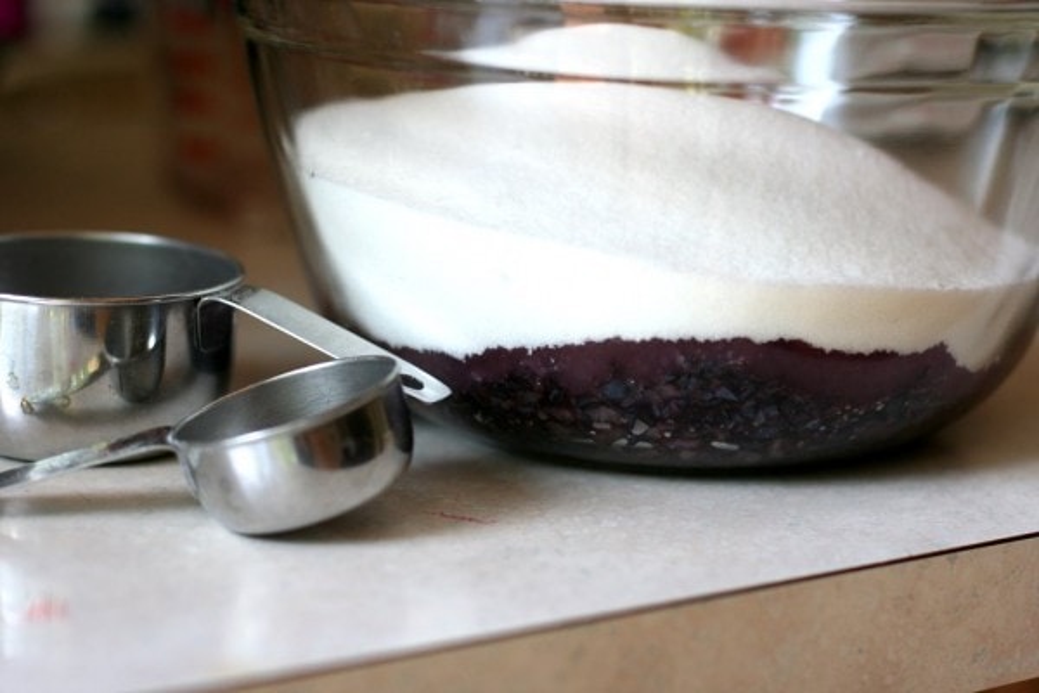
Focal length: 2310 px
depth at the measuring cup handle at (x=326, y=336):
61.7 cm.
